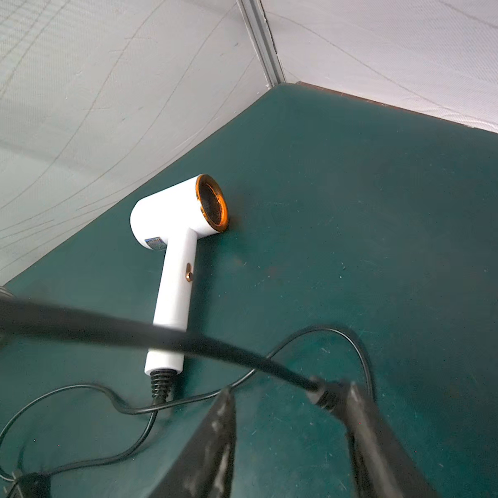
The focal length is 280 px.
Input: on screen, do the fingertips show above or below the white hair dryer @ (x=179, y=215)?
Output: below
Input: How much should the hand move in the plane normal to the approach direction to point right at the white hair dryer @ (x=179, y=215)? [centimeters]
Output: left by 14.4, down by 4.6
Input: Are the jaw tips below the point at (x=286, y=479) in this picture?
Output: no
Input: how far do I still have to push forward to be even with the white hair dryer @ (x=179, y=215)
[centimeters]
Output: 27.9
